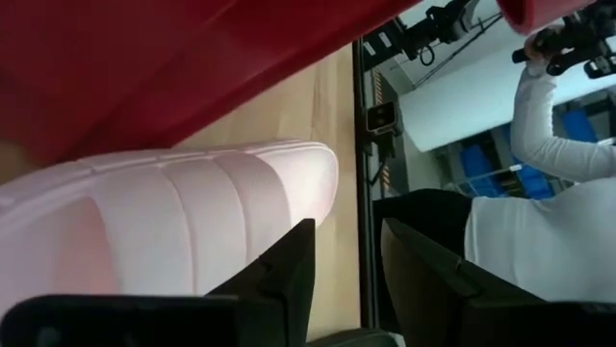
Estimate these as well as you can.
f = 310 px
| the surface at column 104, row 166 depth estimate (cm) | 9.9 |
| the surface at column 449, row 60 range from camera (cm) | 333.2 |
| depth of the surface at column 488, row 243 (cm) | 62.0 |
| depth of the surface at column 533, row 81 (cm) | 67.1 |
| range to the surface at column 265, row 72 (cm) | 9.3 |
| range offset the surface at column 508, row 191 behind the surface at column 150, row 76 (cm) | 339.1 |
| Euclidean the surface at column 150, row 76–the surface at column 265, row 72 (cm) | 3.5 |
| distance the surface at column 508, row 191 to the surface at column 488, row 243 (cm) | 342.2 |
